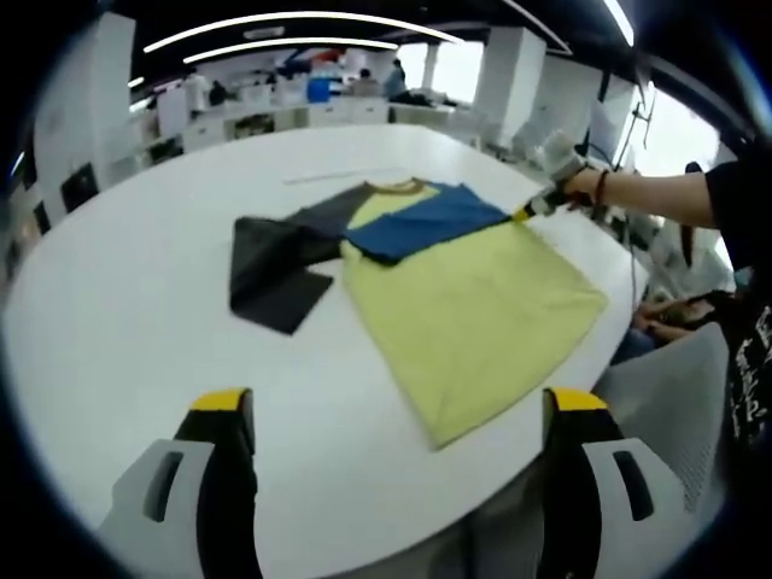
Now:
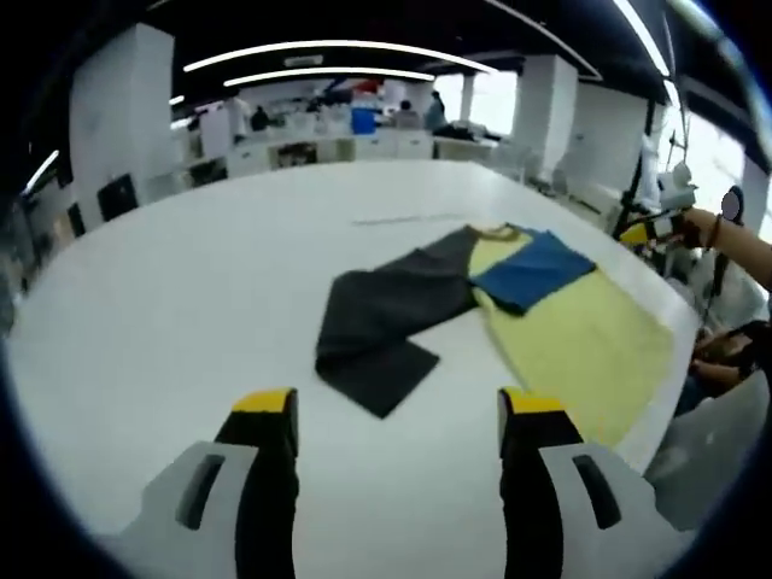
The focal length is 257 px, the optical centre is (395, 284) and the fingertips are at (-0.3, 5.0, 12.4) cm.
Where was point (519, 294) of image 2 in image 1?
[393, 245]
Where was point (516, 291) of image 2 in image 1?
[391, 242]
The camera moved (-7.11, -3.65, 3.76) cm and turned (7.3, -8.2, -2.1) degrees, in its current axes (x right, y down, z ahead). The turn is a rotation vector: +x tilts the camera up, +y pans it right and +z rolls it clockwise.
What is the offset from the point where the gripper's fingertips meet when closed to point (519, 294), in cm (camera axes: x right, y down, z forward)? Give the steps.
Match in image 1: (393, 245)
Lens distortion: too large to triangulate
Depth by eye ≈ 32.4 cm
Right of the camera ≈ 16.9 cm
Down from the camera ≈ 1.5 cm
From the fingertips = (right, down, depth) - fingertips = (16.9, 1.5, 32.4) - (-0.3, 5.0, 12.4) = (17.2, -3.5, 20.0) cm
Would closing now pinch that exact spot? no
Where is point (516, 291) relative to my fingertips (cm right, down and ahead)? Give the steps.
Match in image 1: (391, 242)
Lens distortion: too large to triangulate
Depth by eye ≈ 32.9 cm
Right of the camera ≈ 16.8 cm
Down from the camera ≈ 1.0 cm
From the fingertips = (right, down, depth) - fingertips = (16.8, 1.0, 32.9) - (-0.3, 5.0, 12.4) = (17.1, -4.0, 20.5) cm
Would closing now pinch that exact spot? no
